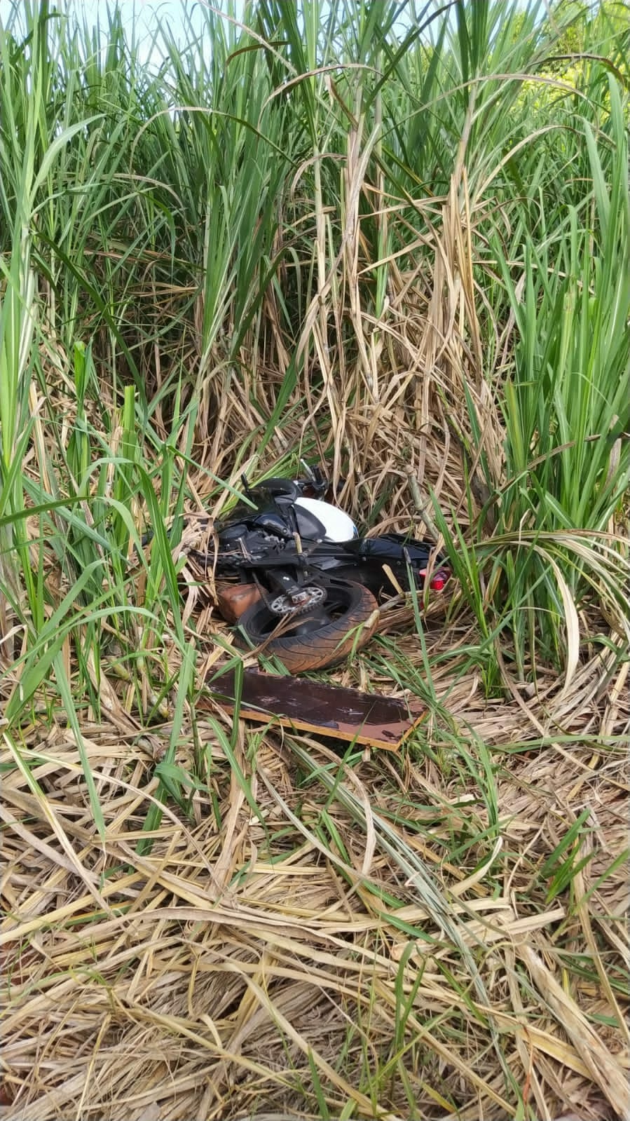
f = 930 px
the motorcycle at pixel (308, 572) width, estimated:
0.86 meters
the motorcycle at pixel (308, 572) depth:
4.11 meters
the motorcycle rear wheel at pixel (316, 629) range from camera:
3.93 meters
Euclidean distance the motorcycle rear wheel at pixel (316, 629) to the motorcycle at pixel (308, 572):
0.30 meters
